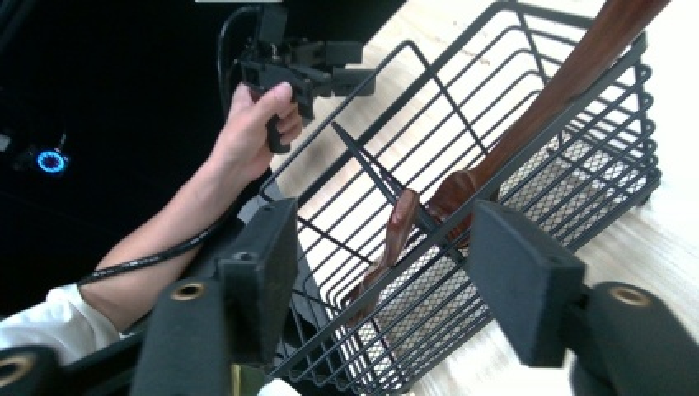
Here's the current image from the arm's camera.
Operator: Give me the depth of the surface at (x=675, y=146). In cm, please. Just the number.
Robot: 21.5
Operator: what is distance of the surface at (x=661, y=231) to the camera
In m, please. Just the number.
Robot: 0.200
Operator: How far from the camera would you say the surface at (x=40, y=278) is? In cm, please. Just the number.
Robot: 103.9
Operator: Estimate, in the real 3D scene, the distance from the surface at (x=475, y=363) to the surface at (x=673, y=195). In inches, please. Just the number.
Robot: 6.0
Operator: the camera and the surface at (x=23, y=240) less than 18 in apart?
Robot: No.
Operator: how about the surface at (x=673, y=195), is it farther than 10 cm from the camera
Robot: Yes.
